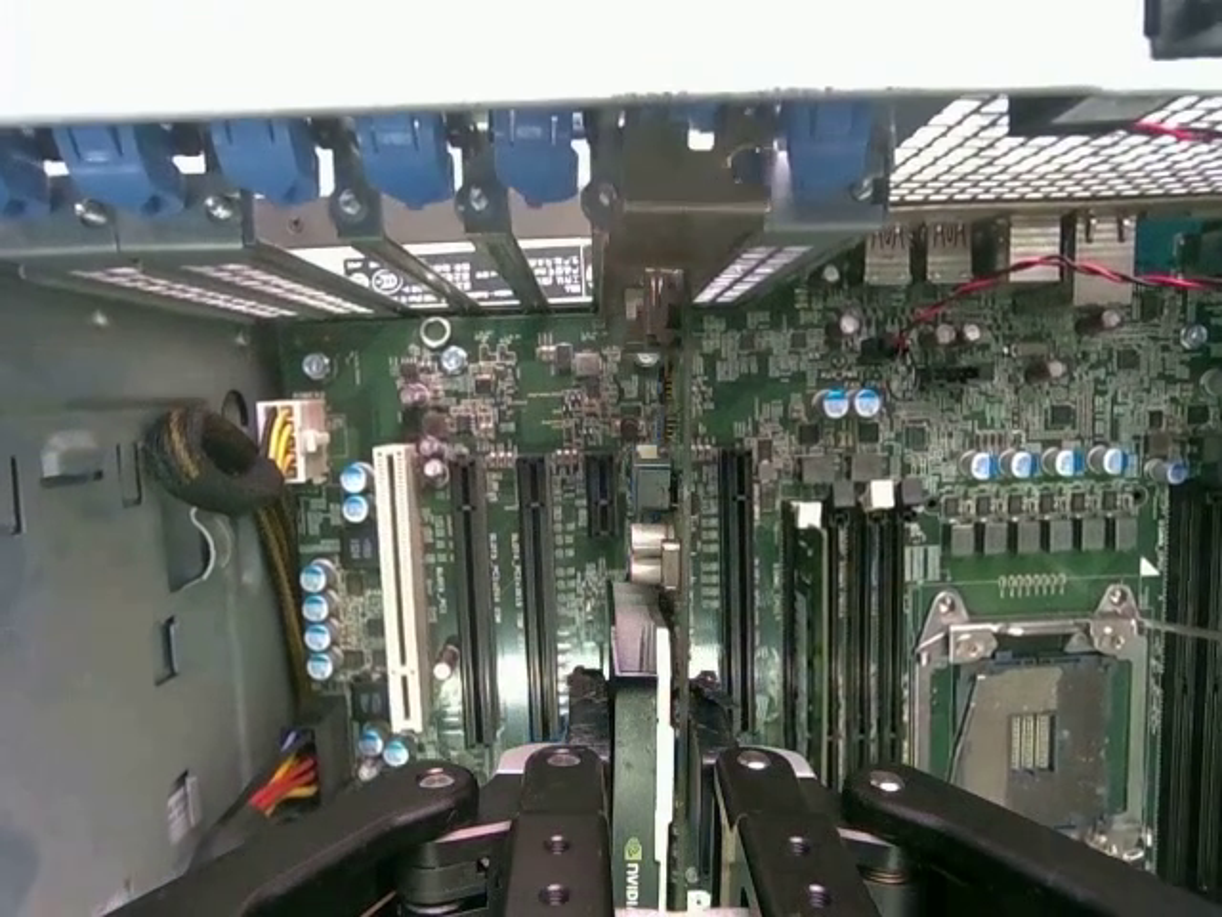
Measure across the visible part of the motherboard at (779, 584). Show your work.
Actual span ≈ 27.6 cm
Opposite edges: (306, 623), (1175, 552)
Span in pixels = sqrt((1175 - 306)^2 + (623 - 552)^2) = 872 px
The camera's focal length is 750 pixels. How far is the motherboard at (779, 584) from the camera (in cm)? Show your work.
Distance = focal length * actual span / span in pixels = 750 * 27.6 / 872 = 23.7 cm
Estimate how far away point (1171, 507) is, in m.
0.236
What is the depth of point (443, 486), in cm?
23.1
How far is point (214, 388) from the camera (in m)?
0.200
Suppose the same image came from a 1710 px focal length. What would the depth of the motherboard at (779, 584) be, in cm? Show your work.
Distance = focal length * actual span / span in pixels = 1710 * 27.6 / 872 = 54.1 cm
